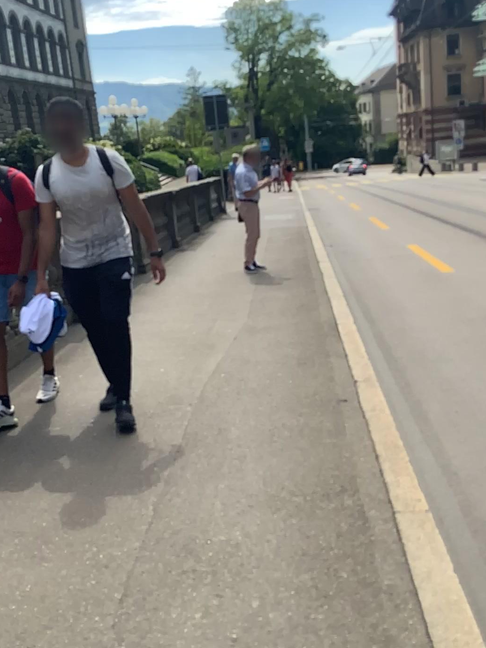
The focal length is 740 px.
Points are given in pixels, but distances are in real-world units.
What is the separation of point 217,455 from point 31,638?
152 centimetres

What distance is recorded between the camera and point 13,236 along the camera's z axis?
14.1 feet

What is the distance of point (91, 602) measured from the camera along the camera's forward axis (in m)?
2.56

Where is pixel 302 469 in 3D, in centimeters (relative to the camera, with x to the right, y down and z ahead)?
(28, 68, 352)

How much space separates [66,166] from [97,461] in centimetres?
166

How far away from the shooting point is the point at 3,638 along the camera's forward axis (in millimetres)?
2389

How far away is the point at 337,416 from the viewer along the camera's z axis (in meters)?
4.16

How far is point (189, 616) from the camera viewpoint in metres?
2.45

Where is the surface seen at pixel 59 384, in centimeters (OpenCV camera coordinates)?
(-123, 41, 497)

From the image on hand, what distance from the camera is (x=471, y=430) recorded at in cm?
407

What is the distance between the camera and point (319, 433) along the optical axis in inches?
155

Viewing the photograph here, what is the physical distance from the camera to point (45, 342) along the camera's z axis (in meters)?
4.20

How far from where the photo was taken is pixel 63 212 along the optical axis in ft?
13.8

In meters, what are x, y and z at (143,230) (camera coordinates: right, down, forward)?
(-0.57, -0.54, 4.25)

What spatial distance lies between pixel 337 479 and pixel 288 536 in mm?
537
